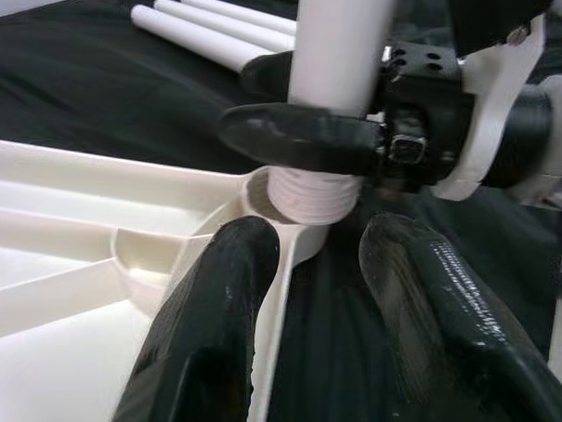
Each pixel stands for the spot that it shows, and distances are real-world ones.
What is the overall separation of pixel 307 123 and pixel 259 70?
3.08 inches

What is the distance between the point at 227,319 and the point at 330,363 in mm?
157

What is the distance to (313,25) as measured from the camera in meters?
0.147

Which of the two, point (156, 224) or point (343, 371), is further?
point (156, 224)

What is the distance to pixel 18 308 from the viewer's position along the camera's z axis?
8.18 inches

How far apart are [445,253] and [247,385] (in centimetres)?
4.3

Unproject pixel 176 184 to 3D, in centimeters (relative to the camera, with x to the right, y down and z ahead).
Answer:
(-7.1, -1.8, 25.7)

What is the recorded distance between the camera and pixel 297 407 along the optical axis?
184 millimetres

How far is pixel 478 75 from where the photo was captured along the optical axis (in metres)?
0.136

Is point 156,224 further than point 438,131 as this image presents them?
Yes

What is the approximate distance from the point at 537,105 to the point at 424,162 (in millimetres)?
50

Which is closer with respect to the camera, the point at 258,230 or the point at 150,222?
the point at 258,230

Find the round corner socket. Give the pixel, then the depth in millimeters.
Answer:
(264, 205), 235 millimeters

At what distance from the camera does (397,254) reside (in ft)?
0.249

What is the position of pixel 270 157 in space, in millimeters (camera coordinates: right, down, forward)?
(-4, -22, 155)

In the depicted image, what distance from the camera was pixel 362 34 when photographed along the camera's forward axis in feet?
0.471

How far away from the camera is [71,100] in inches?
16.38

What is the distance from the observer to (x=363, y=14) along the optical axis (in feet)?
0.458
